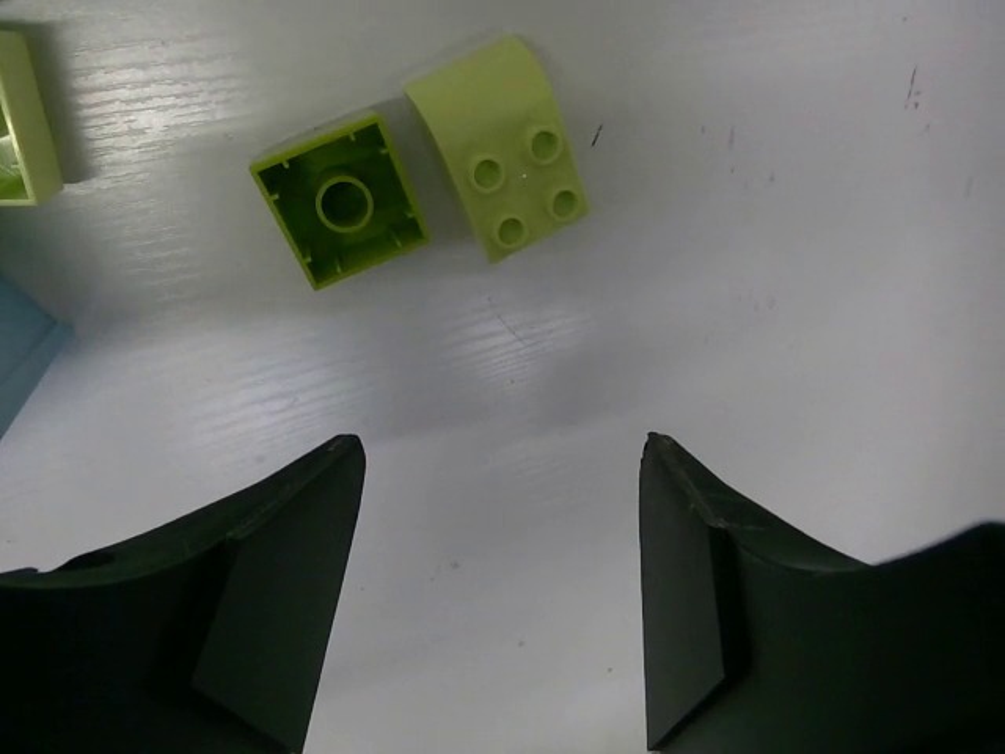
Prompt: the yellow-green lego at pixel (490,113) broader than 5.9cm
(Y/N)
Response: N

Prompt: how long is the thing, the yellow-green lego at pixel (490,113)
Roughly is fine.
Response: 5cm

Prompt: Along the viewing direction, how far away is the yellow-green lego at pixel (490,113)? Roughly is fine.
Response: 15cm

